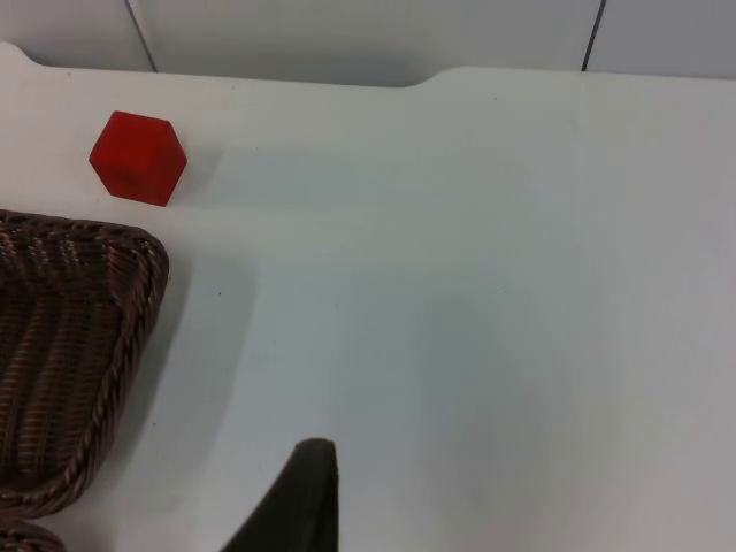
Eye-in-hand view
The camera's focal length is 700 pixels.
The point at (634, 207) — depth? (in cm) 54.3
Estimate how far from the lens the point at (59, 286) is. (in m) 0.512
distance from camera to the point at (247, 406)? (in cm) 48.3
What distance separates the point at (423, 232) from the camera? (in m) 0.542
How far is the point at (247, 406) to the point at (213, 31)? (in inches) 13.6
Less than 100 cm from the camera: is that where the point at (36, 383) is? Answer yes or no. yes
